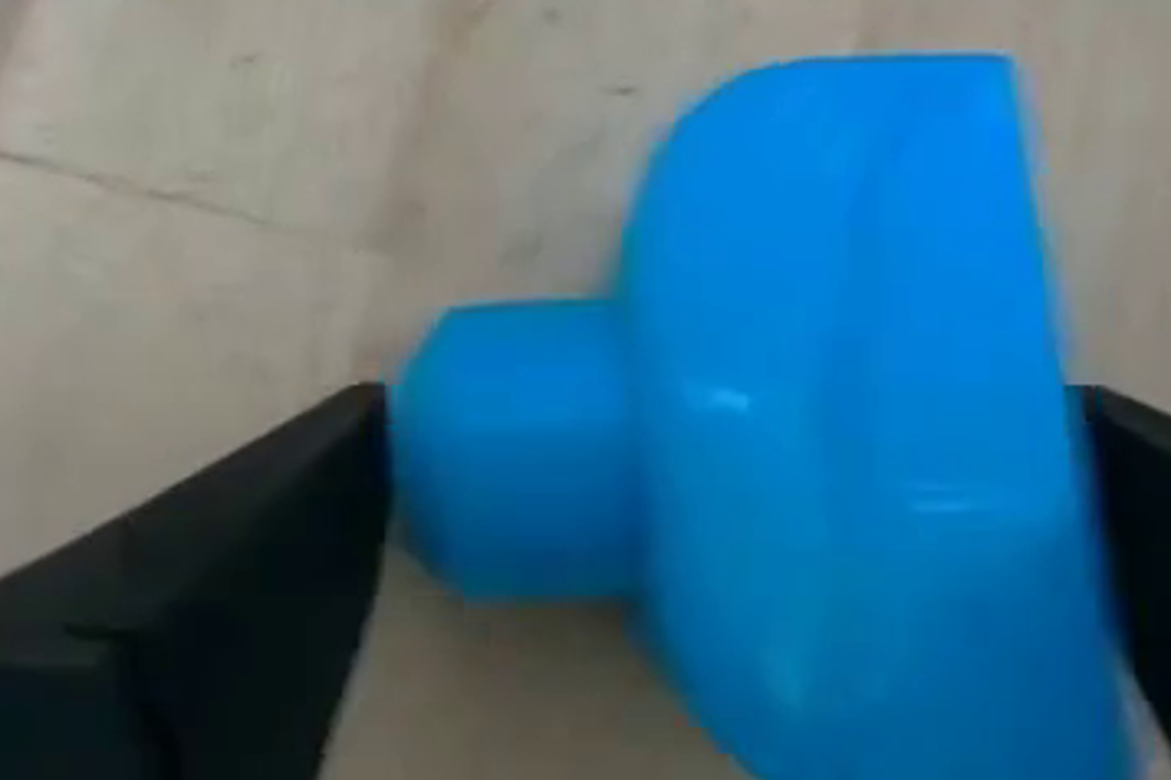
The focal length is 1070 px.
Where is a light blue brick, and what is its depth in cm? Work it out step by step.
Pixel: (837, 422)
Edges: (401, 520), (1073, 406)
Size in the image = sqrt((1073 - 401)^2 + (520 - 406)^2) = 682 px
Physical size ≈ 5.7 cm
Distance = focal length * physical size / size in the image = 1070 * 5.7 / 682 = 8.9 cm
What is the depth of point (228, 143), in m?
0.12
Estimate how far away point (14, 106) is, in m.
0.11
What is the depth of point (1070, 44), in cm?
13.4
